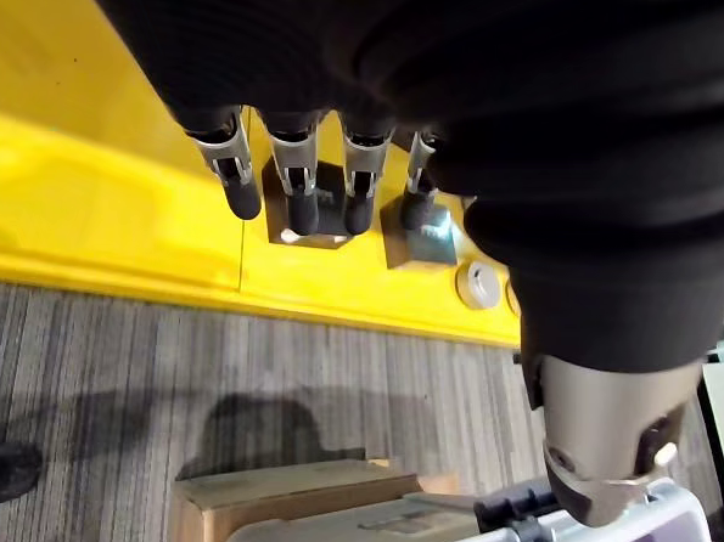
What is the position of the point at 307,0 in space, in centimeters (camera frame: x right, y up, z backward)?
(-0.8, 4.1, -5.6)

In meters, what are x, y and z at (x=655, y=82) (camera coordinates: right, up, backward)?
(0.033, 0.021, -0.040)

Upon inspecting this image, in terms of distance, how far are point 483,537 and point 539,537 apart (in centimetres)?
4.2

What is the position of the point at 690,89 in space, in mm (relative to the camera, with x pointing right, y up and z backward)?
(37, 20, -40)

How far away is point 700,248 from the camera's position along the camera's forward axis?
0.045 meters

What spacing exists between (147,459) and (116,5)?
2.032 ft

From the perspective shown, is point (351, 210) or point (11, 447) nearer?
point (351, 210)

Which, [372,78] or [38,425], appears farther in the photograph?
[38,425]

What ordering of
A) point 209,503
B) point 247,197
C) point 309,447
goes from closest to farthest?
point 247,197 < point 209,503 < point 309,447

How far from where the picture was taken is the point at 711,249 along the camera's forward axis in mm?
45

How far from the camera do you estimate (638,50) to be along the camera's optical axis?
4.0 centimetres

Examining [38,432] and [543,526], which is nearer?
[543,526]

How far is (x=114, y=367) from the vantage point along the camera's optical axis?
0.540 meters

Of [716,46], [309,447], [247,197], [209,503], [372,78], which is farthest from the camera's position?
[309,447]

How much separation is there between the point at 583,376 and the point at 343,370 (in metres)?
0.698

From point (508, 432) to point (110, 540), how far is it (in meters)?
0.855

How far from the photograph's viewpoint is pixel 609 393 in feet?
0.209

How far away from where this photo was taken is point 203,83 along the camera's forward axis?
0.083 m

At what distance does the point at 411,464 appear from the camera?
754mm

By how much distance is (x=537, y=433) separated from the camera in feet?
3.311

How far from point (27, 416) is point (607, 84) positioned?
66.3 cm

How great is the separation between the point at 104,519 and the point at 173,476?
0.088m

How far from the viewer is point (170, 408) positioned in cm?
56.1
